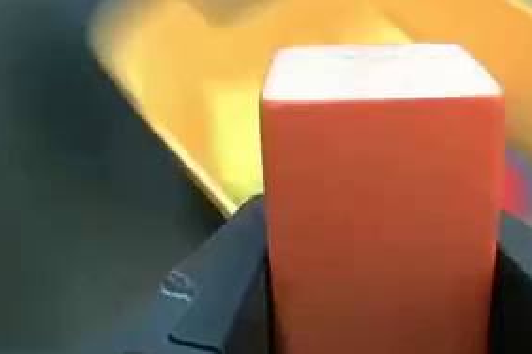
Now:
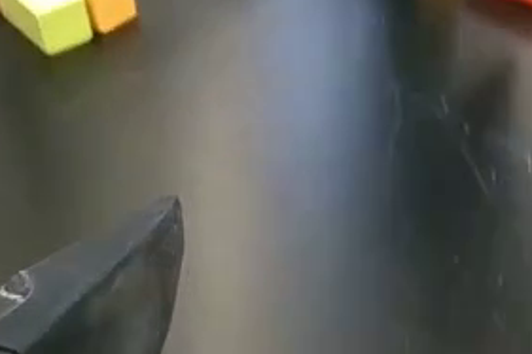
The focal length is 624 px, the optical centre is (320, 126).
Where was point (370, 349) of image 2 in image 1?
[22, 164]
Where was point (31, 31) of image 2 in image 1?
out of view
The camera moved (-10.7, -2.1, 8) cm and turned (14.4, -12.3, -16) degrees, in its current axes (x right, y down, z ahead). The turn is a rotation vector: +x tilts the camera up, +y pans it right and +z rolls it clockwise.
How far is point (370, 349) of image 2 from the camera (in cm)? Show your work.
Match in image 1: (22, 164)
Lens distortion: small
Corrected for the turn = (22, 164) rotated by (-14.4, 12.3, 16) degrees = (146, 253)
Shift in x = 146 - 370 = -224 px
Pixels from centre = 146 - 320 = -174 px
Depth = (focal length · move right - pixels from centre · move ahead) / shift = (624 · (-10.7) - (-174) · 8) / (-224) = (-6676.8 - (-1392)) / (-224) = -5284.8 / (-224) = 23.6 cm
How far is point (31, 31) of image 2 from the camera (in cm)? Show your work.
Match in image 1: out of view, so can't triangulate
Depth by eye ≈ 37.4 cm
